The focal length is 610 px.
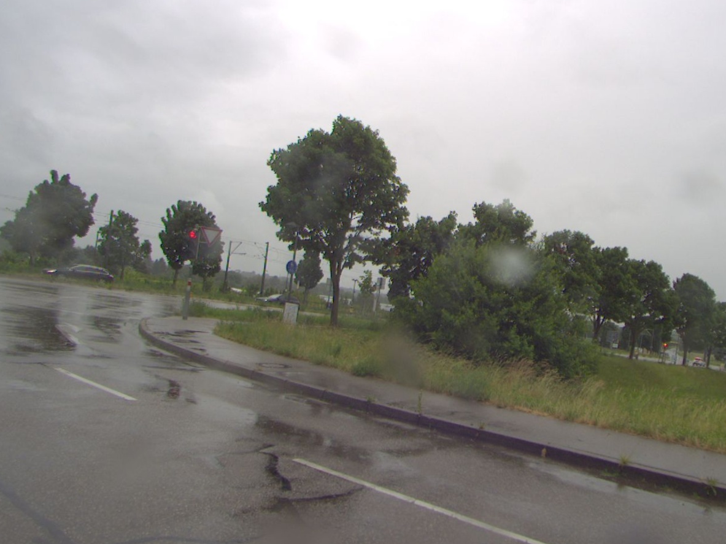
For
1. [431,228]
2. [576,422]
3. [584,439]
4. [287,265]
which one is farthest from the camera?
[431,228]

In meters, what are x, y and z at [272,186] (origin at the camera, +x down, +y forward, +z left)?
(-3.74, 28.79, 3.98)

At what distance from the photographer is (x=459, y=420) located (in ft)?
34.6

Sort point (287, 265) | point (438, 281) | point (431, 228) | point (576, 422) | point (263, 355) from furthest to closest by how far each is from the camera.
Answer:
point (431, 228) > point (287, 265) > point (438, 281) > point (263, 355) > point (576, 422)

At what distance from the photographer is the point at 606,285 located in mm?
51896

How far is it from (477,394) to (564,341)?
1430 cm

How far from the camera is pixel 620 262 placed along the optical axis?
171 ft

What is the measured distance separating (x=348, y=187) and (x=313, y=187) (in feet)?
5.26

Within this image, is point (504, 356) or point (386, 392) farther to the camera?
point (504, 356)

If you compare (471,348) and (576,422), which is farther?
(471,348)

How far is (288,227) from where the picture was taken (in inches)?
1134

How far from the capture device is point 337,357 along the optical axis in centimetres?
1396

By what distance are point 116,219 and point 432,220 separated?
52360mm

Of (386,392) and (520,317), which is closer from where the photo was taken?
(386,392)

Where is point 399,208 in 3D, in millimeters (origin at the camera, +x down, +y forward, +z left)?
(-2781, 28089, -1744)

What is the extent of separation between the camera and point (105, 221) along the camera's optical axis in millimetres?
66294

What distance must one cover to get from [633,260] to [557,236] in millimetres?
16590

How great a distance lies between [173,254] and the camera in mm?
64775

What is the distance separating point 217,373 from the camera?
11762mm

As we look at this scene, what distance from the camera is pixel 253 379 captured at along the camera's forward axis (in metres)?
11.5

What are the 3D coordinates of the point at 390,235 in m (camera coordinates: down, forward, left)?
(-1.99, 35.34, -1.65)

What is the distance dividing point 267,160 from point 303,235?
356 centimetres

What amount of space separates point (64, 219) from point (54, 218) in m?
1.36
